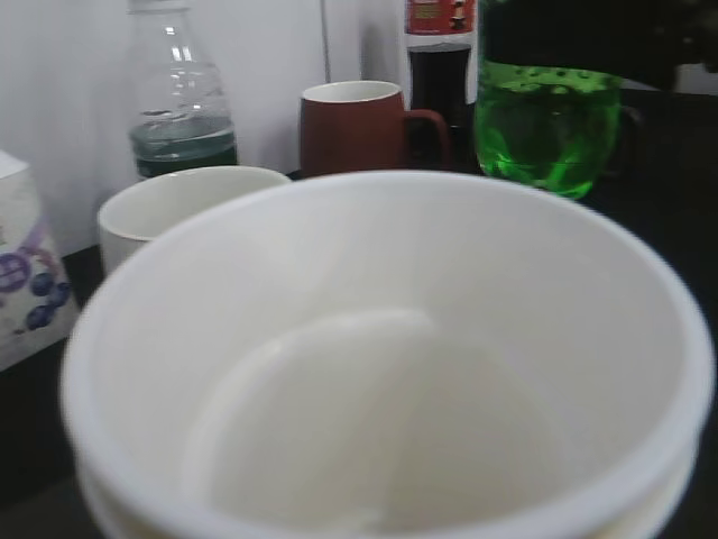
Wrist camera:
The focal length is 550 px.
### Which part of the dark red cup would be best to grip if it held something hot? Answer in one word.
Handle

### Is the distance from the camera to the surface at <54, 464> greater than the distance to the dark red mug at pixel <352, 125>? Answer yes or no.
No

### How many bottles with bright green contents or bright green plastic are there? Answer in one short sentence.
There is one bright green bottle.

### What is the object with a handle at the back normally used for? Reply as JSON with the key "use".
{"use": "drinking hot drinks such as coffee or tea"}

